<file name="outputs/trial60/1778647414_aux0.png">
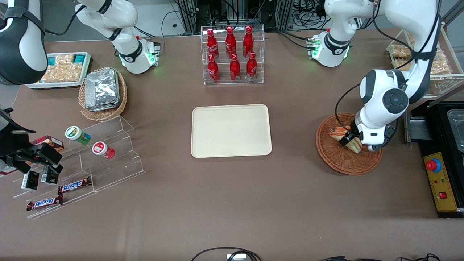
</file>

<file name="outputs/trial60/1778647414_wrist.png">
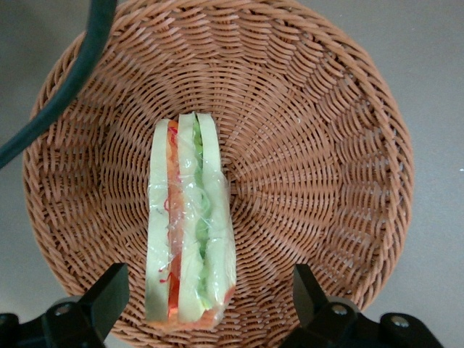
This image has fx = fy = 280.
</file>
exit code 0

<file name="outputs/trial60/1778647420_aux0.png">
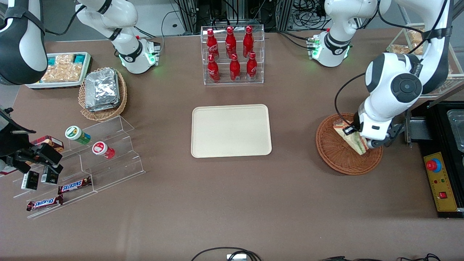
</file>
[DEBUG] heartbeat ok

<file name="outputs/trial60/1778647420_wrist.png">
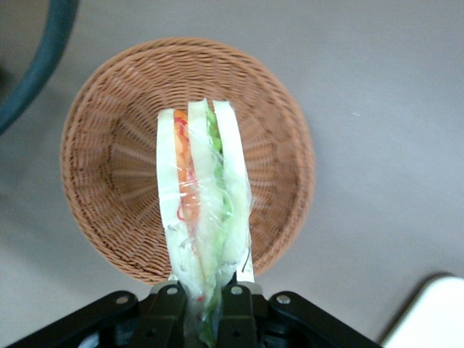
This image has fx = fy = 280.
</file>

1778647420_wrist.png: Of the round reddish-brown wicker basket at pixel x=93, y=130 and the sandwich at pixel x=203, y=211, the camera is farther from the round reddish-brown wicker basket.
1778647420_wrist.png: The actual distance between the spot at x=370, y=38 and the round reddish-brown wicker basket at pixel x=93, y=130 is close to 341 mm.
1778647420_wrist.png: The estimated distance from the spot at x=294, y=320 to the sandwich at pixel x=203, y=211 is 62 mm.
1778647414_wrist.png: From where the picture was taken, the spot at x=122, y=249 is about 267 mm away.
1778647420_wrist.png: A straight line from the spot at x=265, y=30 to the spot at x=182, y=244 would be 292 mm long.
